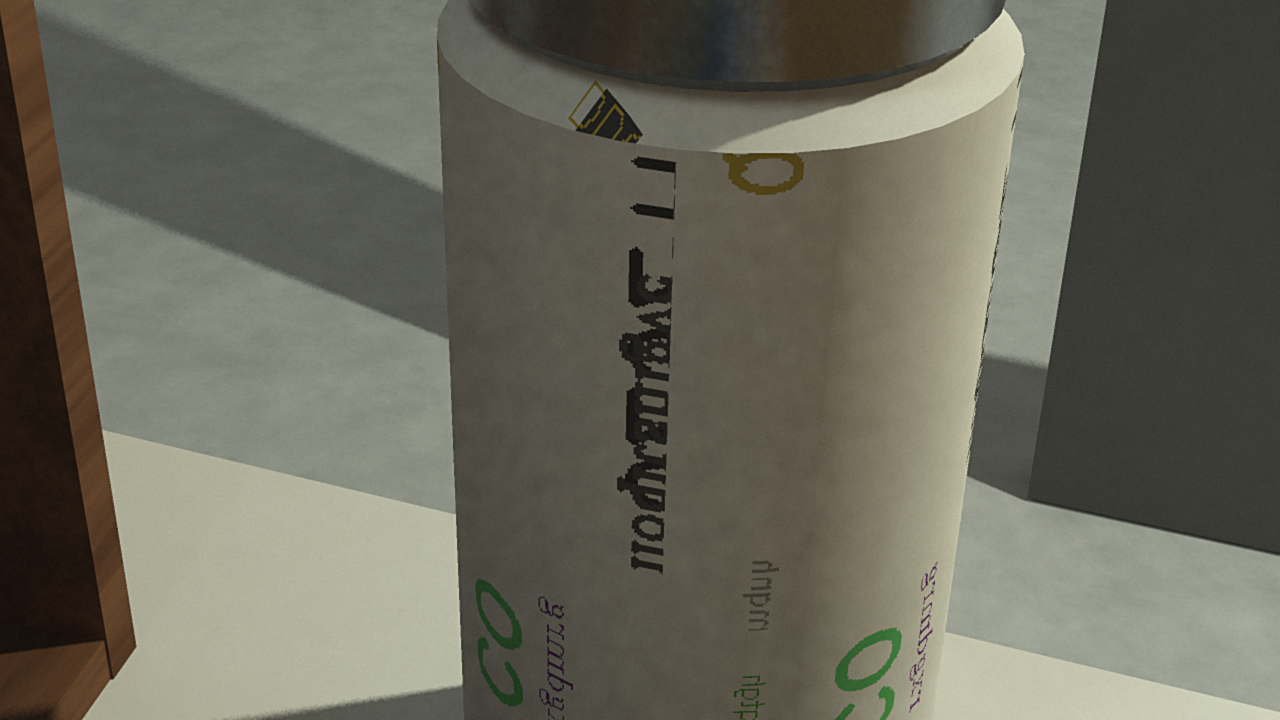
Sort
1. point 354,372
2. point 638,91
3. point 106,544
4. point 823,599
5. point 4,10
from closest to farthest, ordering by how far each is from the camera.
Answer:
point 638,91 < point 823,599 < point 4,10 < point 106,544 < point 354,372

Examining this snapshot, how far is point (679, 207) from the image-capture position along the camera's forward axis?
0.21 metres

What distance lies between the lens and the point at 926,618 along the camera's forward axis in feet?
0.84

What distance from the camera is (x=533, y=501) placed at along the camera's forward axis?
0.24 m

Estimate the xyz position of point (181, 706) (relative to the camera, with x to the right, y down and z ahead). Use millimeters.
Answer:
(-78, 59, 319)

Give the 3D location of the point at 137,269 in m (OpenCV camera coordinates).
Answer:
(-0.536, -0.096, 2.001)

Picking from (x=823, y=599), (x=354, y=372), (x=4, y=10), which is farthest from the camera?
(x=354, y=372)

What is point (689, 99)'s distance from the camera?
203mm

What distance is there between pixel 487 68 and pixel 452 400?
5.5 cm

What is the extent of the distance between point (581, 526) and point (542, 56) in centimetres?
6.0

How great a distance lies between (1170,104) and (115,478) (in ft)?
3.98

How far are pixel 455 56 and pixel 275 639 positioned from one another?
0.15 metres

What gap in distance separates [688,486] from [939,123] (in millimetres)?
53

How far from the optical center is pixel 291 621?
33.9 cm

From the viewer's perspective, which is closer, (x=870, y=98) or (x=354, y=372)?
(x=870, y=98)

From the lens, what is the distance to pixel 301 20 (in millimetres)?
2603

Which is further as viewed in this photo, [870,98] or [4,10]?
[4,10]

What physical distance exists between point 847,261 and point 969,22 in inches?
1.18

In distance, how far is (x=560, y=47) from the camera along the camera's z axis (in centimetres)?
20.6

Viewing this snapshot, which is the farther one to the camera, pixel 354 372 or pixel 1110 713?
pixel 354 372

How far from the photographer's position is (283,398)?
5.887 ft

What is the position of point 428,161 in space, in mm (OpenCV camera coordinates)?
(-252, -236, 2236)

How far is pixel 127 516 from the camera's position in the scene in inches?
14.34
